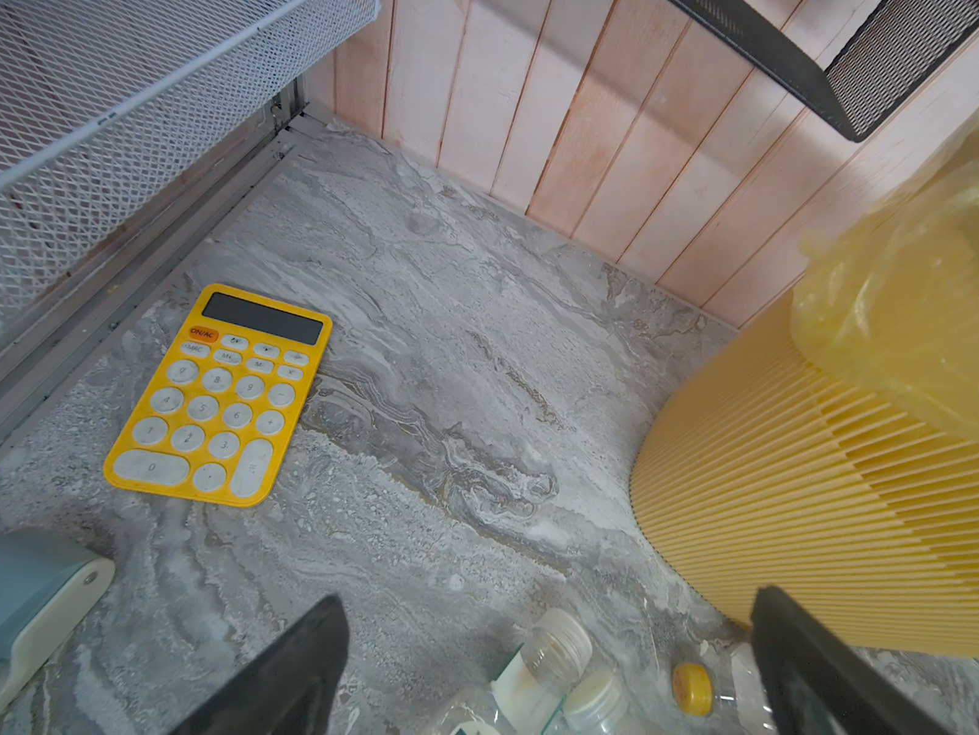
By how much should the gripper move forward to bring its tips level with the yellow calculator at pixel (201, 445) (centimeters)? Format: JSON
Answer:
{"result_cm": 15.6}
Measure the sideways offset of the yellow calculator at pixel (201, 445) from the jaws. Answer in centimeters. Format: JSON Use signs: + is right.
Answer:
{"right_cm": -21.7}
